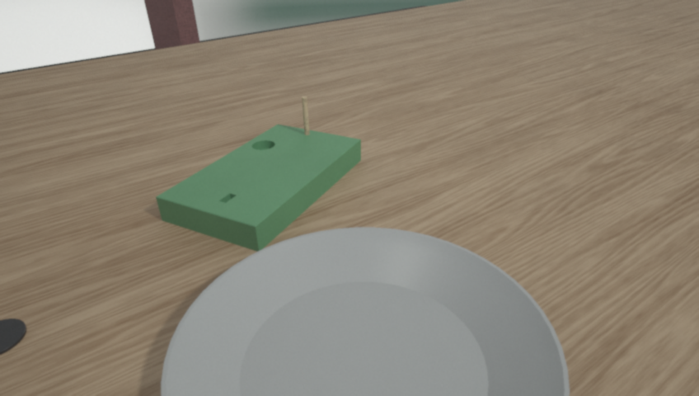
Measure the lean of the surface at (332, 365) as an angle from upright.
90 deg
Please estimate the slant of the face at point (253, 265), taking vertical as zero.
55 deg
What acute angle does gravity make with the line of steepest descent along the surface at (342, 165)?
0 deg
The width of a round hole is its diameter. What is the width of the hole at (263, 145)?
1.9 centimetres
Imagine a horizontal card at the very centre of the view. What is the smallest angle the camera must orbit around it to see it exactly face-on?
59 deg
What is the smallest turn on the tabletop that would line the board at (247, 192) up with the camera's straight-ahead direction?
29 deg
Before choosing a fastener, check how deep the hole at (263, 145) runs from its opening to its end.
0.7 centimetres
